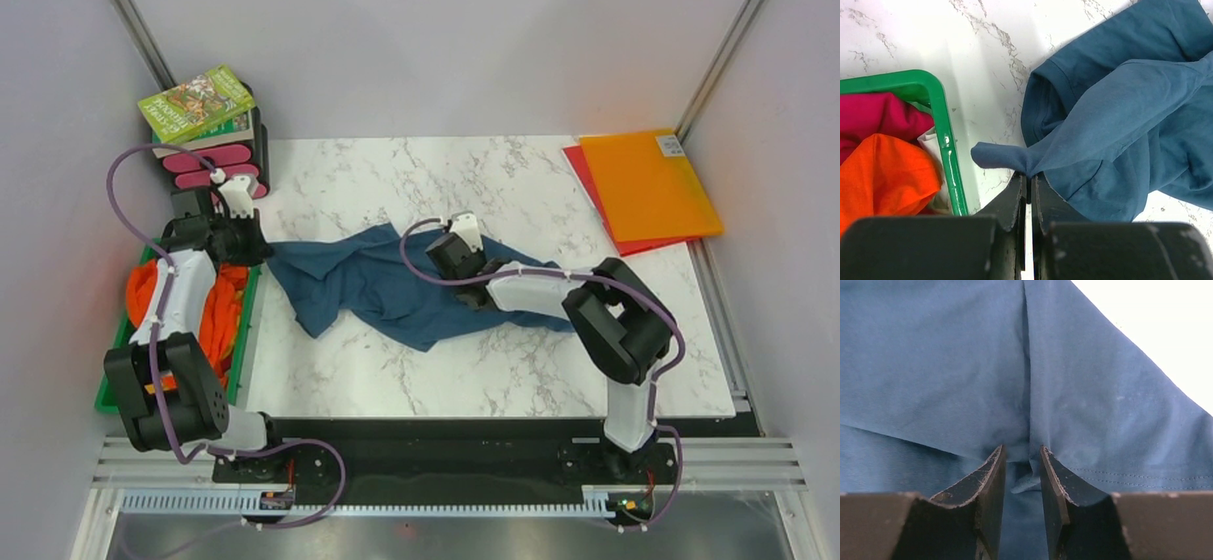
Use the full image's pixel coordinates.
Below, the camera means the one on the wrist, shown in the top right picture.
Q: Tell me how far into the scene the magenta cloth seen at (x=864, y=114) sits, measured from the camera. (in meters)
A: 0.187 meters.
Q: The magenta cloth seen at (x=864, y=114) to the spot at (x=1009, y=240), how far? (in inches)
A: 7.4 inches.
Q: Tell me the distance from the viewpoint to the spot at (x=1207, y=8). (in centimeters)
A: 29.3 centimeters.
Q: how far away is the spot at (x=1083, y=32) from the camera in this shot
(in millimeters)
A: 272 millimeters.
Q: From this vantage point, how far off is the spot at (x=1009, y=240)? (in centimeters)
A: 4.4 centimeters.
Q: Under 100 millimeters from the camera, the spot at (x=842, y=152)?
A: No.
